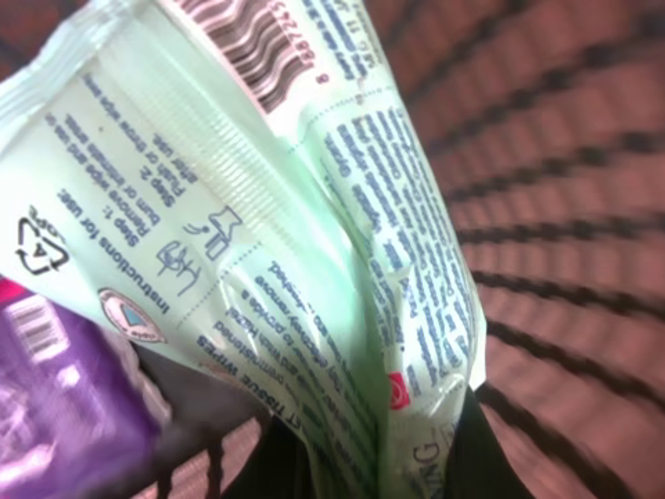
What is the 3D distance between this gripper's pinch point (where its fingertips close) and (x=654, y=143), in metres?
0.136

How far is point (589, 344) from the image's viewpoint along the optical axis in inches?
7.24

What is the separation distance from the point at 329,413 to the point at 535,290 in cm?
18.8

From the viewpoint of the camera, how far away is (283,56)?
0.086 metres

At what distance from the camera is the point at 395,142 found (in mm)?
89

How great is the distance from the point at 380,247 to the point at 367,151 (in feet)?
0.062

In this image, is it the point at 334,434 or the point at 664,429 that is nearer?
the point at 334,434

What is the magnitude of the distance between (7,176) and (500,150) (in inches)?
8.06

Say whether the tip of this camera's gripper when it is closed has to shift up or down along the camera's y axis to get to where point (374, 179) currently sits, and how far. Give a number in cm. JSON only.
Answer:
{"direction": "up", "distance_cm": 4.8}

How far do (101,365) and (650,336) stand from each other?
0.844ft

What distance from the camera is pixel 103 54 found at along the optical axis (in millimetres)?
85

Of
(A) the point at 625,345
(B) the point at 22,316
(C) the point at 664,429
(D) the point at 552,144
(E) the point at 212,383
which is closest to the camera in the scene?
(C) the point at 664,429

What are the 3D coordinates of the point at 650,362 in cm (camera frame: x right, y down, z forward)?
(11.7, 4.2, 15.6)

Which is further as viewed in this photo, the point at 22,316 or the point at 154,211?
the point at 22,316

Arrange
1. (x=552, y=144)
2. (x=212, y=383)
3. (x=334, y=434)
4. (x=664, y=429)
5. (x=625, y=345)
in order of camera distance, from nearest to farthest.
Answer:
(x=334, y=434)
(x=664, y=429)
(x=625, y=345)
(x=552, y=144)
(x=212, y=383)

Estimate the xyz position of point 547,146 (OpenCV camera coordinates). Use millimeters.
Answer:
(96, -46, 193)

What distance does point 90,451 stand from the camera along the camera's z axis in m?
0.236

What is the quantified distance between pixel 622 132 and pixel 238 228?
145 mm

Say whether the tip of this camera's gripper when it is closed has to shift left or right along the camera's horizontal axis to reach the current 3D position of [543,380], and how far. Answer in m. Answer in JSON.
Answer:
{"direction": "right", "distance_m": 0.086}

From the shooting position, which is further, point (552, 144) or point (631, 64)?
point (552, 144)

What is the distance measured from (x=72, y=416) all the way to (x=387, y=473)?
0.227m

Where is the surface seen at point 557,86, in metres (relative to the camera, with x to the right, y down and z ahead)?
(0.090, -0.065, 0.173)

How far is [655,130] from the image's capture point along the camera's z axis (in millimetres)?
144

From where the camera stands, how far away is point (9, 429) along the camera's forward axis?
0.753ft

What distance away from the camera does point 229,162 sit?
3.54 inches

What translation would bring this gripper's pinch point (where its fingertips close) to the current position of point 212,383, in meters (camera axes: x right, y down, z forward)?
(-0.083, 0.052, 0.200)

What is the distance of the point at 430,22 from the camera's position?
0.743 feet
